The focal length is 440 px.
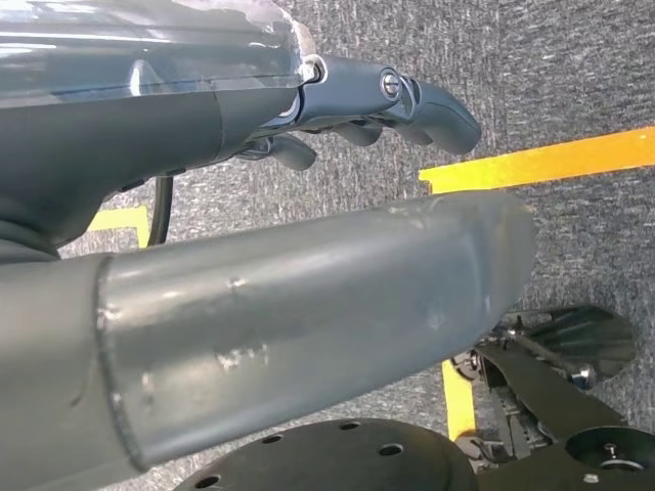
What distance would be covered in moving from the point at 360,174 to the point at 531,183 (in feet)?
0.443

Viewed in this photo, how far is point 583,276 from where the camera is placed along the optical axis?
0.915ft

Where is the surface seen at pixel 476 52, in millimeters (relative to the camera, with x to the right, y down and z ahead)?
(103, -134, 298)

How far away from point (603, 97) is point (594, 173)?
0.046 m

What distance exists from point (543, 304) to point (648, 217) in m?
0.085

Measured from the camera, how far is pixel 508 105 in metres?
0.292

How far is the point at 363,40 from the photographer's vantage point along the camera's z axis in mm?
346

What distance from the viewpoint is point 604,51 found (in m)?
0.255

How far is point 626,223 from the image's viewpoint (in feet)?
0.855

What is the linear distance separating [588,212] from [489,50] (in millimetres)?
128

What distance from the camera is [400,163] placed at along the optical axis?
343 millimetres

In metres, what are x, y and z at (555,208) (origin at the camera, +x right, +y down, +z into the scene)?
(0.152, -0.025, 0.283)

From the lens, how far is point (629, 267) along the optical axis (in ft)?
0.862

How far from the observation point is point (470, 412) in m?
0.337

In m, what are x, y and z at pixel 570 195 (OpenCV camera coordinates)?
(0.160, -0.033, 0.277)

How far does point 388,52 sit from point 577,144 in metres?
0.155

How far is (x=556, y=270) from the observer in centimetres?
28.8

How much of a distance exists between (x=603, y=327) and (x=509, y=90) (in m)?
0.168
